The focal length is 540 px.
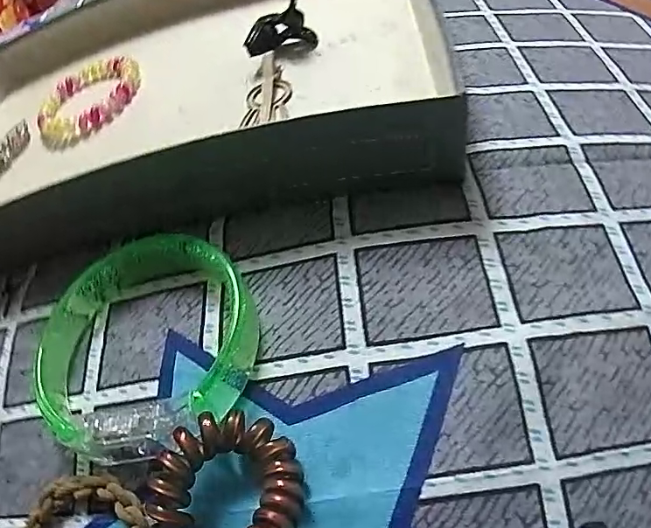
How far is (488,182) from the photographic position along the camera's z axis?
0.582ft

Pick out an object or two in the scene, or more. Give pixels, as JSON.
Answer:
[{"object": "copper coil bracelet", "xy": [243, 511]}, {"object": "green bangle", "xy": [143, 345]}]

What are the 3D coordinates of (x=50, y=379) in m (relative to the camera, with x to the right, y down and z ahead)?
(-0.090, 0.032, 0.155)

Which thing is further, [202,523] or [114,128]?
[114,128]

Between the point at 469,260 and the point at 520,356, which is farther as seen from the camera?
the point at 469,260

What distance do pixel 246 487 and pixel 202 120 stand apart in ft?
0.531

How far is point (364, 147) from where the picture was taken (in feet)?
0.553

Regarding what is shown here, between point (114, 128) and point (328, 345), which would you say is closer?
point (328, 345)

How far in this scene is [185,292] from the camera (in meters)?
0.175

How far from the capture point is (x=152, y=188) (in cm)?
17.8

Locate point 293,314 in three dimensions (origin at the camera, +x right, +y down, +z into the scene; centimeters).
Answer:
(-0.9, 1.5, 16.0)

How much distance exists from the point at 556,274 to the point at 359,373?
66 millimetres

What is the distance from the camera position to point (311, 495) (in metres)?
0.124

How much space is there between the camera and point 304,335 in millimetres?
154

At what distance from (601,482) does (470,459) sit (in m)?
0.034

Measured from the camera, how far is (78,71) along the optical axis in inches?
12.45

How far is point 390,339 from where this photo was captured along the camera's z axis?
0.147 m

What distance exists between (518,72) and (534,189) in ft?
0.259
